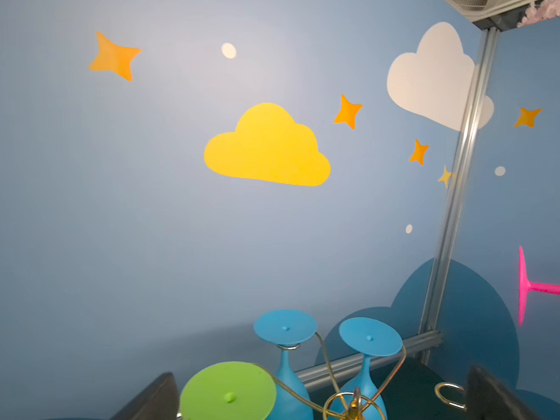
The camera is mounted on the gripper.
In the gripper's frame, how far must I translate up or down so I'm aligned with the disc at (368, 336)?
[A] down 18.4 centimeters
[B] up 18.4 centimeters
[A]
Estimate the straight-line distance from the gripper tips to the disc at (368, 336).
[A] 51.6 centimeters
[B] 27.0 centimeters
[B]
